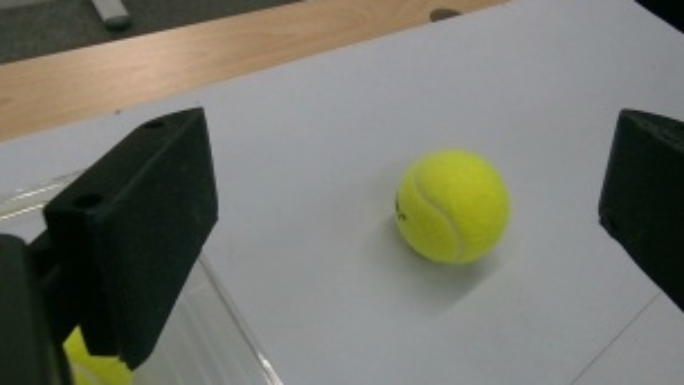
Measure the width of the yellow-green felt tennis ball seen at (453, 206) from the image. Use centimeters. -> approx. 6.4 cm
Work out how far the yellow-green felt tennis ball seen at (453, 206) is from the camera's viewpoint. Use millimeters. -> approx. 258 mm
